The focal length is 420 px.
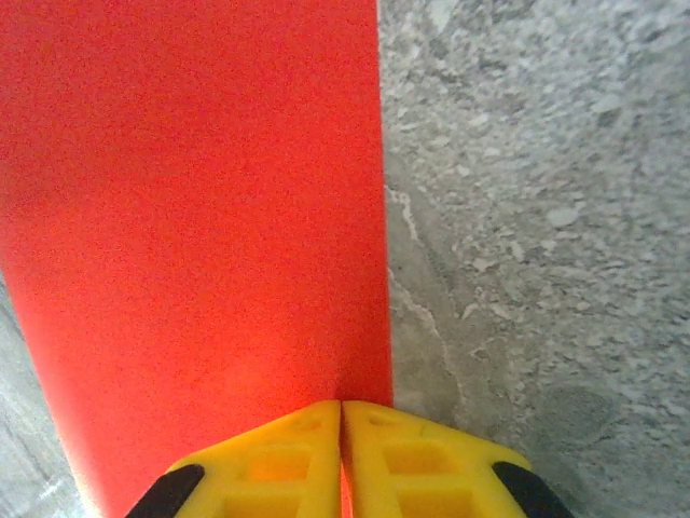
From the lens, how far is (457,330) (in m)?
0.073

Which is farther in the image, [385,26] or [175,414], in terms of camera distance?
[175,414]

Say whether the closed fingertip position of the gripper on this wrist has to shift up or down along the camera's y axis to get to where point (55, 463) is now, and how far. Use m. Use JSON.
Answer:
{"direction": "down", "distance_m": 0.063}

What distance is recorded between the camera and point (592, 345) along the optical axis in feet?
0.205

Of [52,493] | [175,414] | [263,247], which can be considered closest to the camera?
[263,247]

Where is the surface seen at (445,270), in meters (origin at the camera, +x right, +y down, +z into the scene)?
(0.017, 0.002, 0.071)

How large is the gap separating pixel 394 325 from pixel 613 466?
0.041 m

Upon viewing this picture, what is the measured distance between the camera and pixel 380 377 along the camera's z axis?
0.277ft

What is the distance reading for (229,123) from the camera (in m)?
0.080

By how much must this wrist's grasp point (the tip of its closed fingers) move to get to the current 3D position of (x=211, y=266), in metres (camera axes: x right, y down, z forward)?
(-0.031, -0.034, 0.001)

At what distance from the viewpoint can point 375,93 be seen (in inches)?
2.64

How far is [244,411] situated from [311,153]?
68 mm

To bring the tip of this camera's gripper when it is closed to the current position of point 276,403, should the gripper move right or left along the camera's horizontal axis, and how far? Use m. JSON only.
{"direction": "left", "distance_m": 0.018}

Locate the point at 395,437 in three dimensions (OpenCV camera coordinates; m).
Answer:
(0.008, 0.030, 0.072)

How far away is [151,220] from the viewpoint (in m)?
0.098

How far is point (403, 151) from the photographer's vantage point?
0.223ft

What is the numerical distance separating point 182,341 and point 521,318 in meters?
0.082

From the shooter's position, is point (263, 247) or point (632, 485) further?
point (263, 247)

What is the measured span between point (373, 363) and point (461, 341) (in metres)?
0.019

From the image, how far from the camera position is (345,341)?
0.085 m

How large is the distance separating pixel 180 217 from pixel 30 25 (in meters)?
0.058

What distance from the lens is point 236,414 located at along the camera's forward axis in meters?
0.108

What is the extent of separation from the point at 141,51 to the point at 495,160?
2.86 inches

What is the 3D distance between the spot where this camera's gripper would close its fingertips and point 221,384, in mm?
35

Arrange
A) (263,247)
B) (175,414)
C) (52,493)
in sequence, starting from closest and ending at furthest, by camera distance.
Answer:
1. (263,247)
2. (175,414)
3. (52,493)

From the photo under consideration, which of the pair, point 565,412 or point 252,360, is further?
point 252,360

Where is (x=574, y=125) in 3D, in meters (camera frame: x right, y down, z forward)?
(0.030, -0.018, 0.055)
